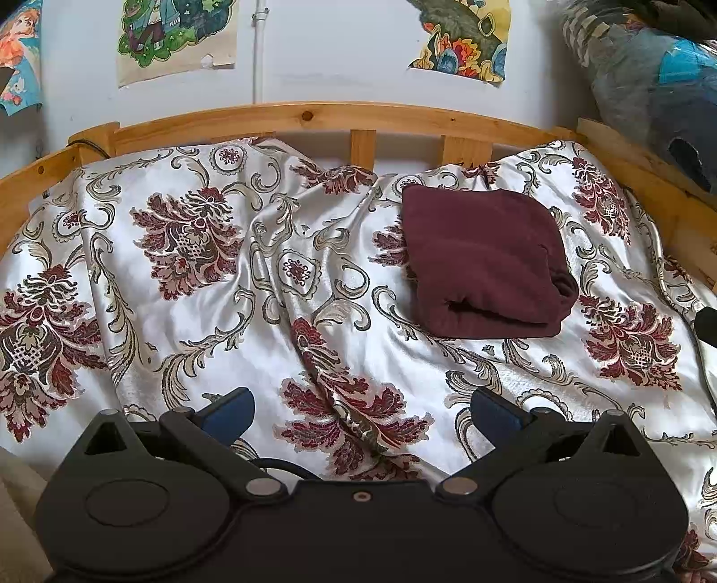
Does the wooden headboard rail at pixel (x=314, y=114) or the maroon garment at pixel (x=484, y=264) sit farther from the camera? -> the wooden headboard rail
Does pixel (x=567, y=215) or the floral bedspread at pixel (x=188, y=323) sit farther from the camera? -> pixel (x=567, y=215)
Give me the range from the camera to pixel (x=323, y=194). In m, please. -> around 0.492 m
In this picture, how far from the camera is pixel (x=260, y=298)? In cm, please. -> around 34.4 cm
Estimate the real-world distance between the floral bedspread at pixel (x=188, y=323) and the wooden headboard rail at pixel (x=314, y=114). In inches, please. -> around 17.2 in
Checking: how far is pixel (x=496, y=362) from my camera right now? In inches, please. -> around 12.7 in
